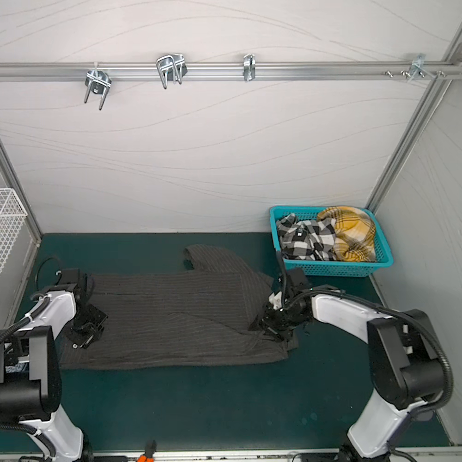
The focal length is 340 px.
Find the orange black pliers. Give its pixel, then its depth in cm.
(146, 458), 75.9 cm
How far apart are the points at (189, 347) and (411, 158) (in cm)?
86.4
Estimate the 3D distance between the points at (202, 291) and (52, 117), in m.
0.667
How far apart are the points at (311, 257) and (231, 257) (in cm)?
25.4
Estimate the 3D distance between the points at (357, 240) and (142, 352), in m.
0.760
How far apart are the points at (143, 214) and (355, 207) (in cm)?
73.4
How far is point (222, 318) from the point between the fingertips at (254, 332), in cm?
10.7
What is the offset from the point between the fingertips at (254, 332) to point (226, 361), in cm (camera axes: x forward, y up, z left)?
-3.9, -7.1, 8.4
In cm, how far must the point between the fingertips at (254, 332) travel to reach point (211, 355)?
13.7
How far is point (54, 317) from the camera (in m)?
0.587
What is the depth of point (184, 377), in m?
0.900
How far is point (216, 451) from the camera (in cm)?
78.9
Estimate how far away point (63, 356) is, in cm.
91.7
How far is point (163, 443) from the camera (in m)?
0.798
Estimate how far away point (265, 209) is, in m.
1.204
